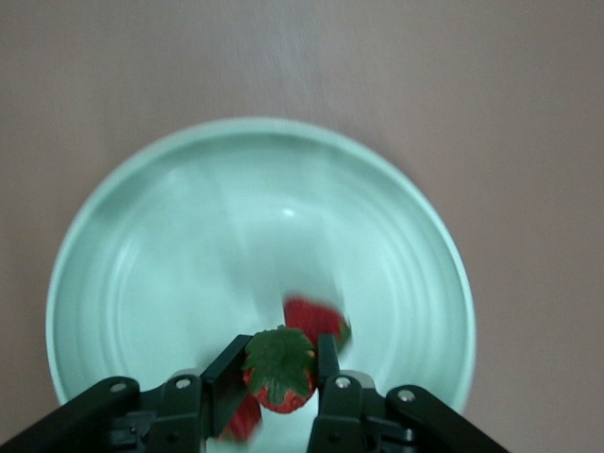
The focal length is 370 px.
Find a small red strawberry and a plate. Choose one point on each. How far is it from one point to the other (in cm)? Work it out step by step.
Small red strawberry: at (246, 420), depth ≈ 16.7 cm
Plate: at (233, 214), depth ≈ 18.2 cm
Offset in the image plane ≈ 9.6 cm
Depth offset = 18.2 - 16.7 = 1.5 cm
Distance = √(offset in the image plane² + depth offset²) = √(9.6² + 1.5²) = 9.7 cm
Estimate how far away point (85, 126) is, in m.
0.185
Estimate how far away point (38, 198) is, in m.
0.188
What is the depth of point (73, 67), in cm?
18.2
